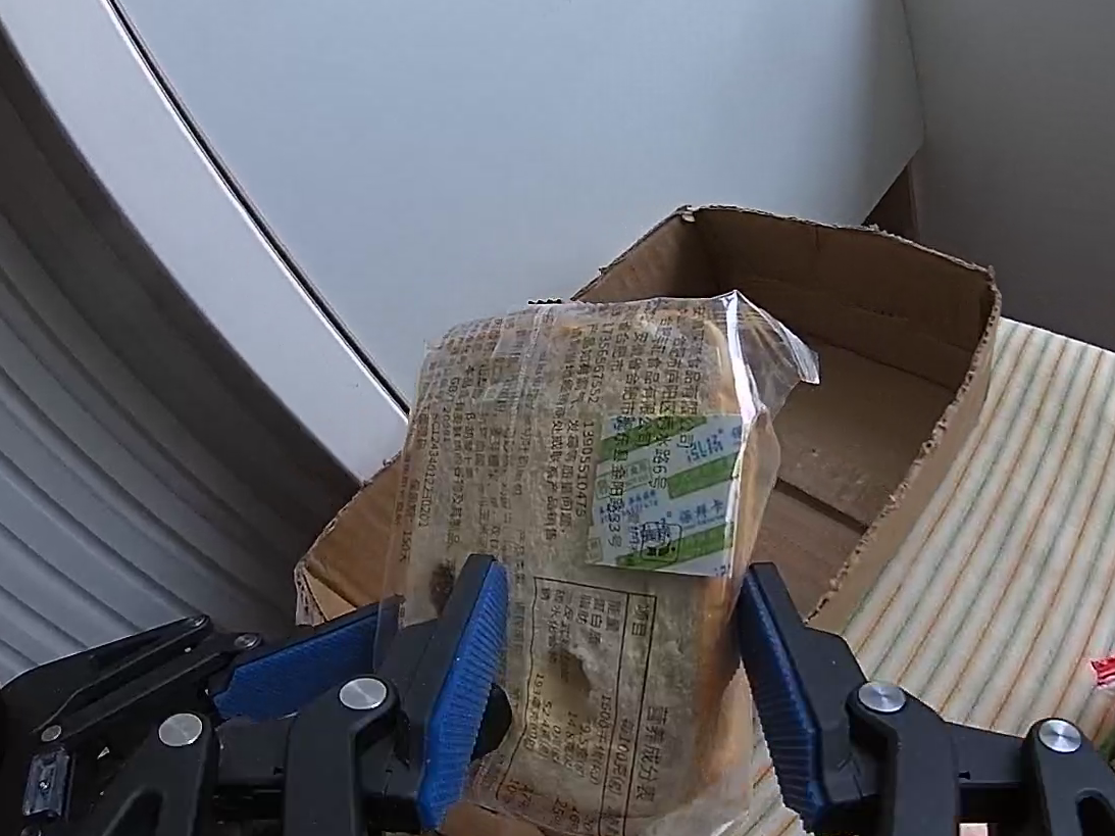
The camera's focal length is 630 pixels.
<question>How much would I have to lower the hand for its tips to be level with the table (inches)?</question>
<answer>4.0 in</answer>
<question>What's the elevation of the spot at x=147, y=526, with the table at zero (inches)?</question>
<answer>1.7 in</answer>
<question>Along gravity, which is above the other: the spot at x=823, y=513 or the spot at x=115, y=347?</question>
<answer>The spot at x=115, y=347</answer>
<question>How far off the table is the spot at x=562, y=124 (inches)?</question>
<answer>4.2 in</answer>
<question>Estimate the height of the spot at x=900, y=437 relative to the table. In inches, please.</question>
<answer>0.0 in</answer>
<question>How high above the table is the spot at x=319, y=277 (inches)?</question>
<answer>4.9 in</answer>
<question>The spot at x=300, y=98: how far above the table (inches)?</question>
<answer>7.6 in</answer>
